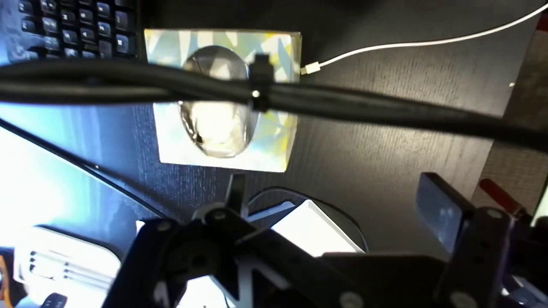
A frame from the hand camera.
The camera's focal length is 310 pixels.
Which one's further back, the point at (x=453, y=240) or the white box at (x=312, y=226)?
the white box at (x=312, y=226)
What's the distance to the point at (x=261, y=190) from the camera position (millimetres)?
427 millimetres
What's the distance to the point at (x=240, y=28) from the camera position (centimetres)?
35.2 centimetres
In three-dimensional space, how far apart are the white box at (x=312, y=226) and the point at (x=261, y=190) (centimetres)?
8.4 centimetres
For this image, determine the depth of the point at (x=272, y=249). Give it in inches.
3.5 inches
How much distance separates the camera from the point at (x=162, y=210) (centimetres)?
46.5 centimetres
